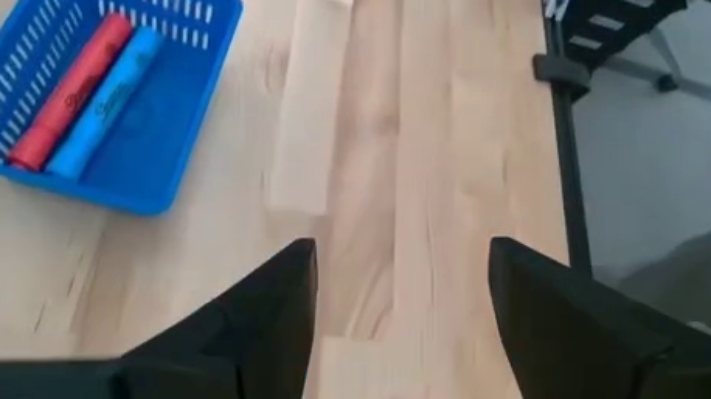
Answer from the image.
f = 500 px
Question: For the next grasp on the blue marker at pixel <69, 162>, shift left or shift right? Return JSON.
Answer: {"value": "left"}

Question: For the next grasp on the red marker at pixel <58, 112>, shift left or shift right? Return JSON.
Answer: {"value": "left"}

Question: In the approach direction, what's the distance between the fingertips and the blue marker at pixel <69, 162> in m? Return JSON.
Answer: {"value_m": 0.180}

